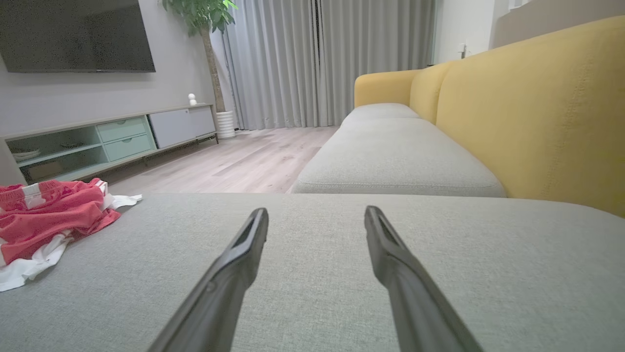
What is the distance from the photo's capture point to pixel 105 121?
1793 mm

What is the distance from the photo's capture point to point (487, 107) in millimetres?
768

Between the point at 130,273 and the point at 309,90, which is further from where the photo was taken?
the point at 309,90

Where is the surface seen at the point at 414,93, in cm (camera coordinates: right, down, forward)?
(93.4, -93.8, 219.3)

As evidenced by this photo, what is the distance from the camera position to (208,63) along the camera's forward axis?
310.7 cm

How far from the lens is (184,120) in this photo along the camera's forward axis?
2.561 metres

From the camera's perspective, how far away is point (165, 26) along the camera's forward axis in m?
2.663

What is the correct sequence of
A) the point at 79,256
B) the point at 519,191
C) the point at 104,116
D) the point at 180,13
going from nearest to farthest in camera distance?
the point at 79,256
the point at 519,191
the point at 104,116
the point at 180,13

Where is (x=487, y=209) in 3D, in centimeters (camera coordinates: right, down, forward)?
(28.0, 2.2, 38.2)

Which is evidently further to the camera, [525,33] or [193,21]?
[193,21]

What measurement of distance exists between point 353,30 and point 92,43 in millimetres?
2876

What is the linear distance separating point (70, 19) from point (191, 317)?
2833 mm

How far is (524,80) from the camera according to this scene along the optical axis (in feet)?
1.888

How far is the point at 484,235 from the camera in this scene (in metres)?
0.316

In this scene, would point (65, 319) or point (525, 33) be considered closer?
point (65, 319)

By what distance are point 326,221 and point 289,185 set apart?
48.50 inches

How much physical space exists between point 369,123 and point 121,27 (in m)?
2.495

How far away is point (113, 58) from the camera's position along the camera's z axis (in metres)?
2.063

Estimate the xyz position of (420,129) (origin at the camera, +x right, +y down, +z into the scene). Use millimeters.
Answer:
(498, -305, 1108)

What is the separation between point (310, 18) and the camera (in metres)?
3.260

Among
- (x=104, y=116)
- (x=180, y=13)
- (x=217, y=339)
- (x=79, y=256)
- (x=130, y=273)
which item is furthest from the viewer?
(x=180, y=13)

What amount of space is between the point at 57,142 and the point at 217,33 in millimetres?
2754

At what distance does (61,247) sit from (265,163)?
180.1cm
